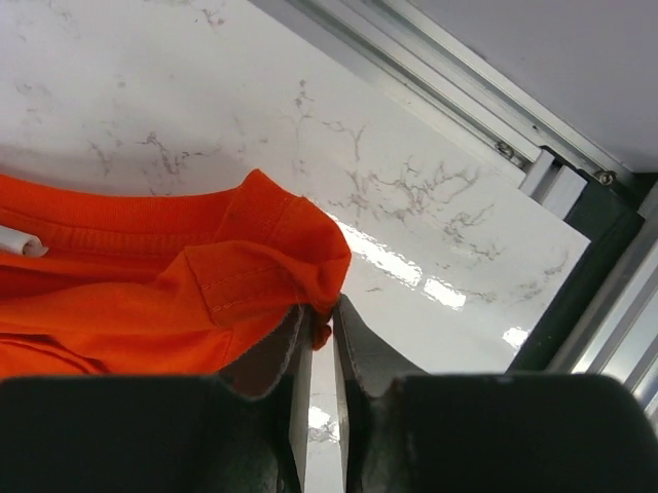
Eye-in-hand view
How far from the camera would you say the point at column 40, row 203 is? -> 17.8 cm
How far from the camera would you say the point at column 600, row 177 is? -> 27.1 cm
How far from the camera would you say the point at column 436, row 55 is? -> 23.7 cm
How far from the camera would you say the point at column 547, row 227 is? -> 24.5 cm
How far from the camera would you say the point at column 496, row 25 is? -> 22.3 cm
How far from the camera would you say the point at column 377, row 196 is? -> 22.9 cm
